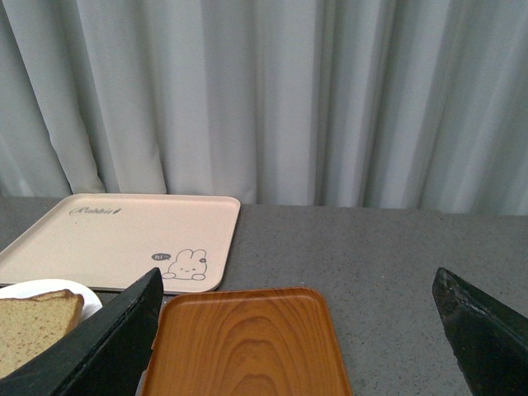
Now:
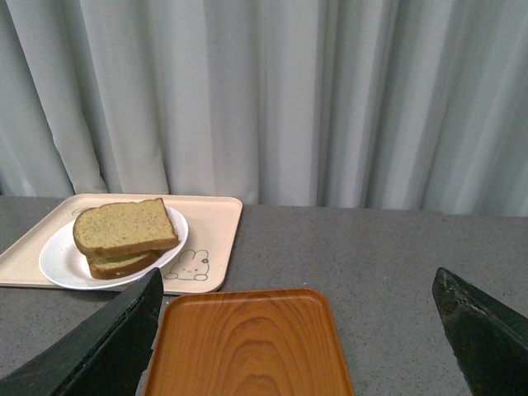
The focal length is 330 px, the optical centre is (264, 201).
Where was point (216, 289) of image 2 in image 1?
[214, 289]
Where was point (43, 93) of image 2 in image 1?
[40, 93]
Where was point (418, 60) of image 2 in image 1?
[416, 59]
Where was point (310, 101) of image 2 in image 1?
[308, 100]
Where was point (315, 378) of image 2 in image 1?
[313, 377]
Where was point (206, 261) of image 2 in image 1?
[204, 260]
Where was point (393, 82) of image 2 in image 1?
[391, 81]
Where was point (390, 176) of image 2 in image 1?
[388, 175]
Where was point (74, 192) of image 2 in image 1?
[72, 192]
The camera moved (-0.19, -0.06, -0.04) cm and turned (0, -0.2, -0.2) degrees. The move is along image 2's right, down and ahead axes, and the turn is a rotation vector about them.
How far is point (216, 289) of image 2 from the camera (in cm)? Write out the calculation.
Match in image 1: (214, 289)
Lens distortion: small
With the camera's turn undone = (214, 289) rotated by (0, 0.2, 0.2) degrees = (215, 289)
Shift in x = 215 - 216 = -1 px, too small to triangulate
Estimated depth ≈ 47.7 cm
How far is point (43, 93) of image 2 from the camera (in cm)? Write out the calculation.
Match in image 1: (40, 93)
Lens distortion: small
With the camera's turn undone = (40, 93) rotated by (0, 0.2, 0.2) degrees = (42, 92)
Shift in x = 42 - 43 = -1 px, too small to triangulate
Estimated depth ≈ 56.6 cm
